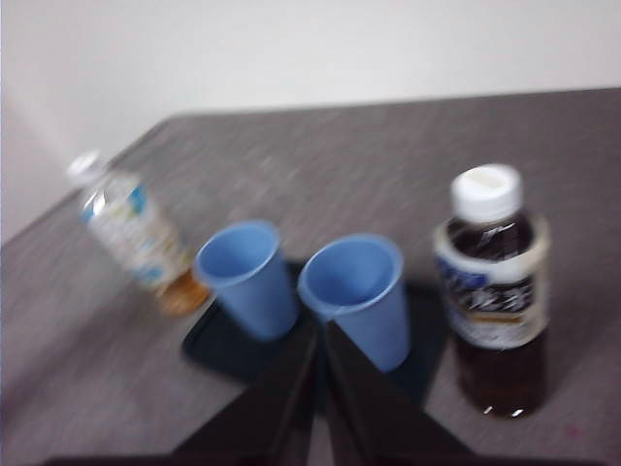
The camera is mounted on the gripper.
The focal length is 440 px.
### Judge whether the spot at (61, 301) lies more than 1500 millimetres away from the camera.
No

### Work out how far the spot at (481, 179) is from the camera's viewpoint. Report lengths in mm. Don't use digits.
Two hundred thirty-five millimetres

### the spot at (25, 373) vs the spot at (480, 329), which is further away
The spot at (25, 373)

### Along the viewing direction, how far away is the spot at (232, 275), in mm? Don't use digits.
Four hundred forty-seven millimetres

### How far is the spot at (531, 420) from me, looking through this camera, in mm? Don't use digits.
Three hundred thirty-one millimetres

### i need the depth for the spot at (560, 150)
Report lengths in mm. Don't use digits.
Five hundred fifty millimetres

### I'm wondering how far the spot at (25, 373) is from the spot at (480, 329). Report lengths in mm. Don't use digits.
Five hundred thirty millimetres

